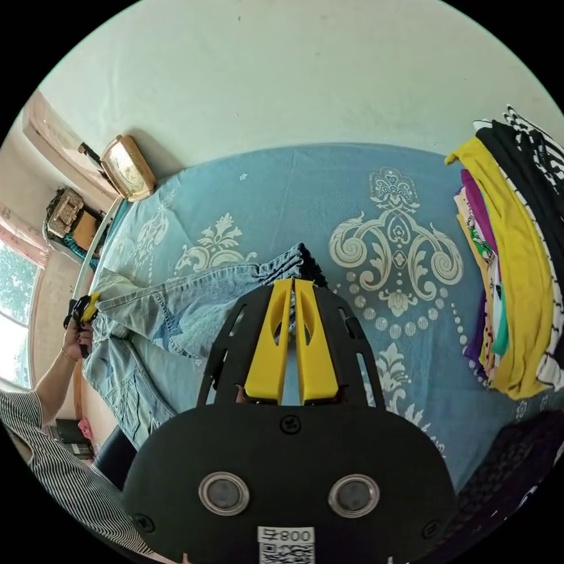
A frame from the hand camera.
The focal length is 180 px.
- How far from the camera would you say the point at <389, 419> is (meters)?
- 0.041 m
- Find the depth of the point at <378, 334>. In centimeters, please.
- 23.9 cm
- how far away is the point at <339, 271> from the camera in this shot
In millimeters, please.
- 293 mm
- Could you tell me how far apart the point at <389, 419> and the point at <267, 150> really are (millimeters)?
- 638 mm
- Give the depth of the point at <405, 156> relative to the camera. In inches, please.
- 12.8 in
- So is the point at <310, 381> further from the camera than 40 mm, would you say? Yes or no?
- Yes
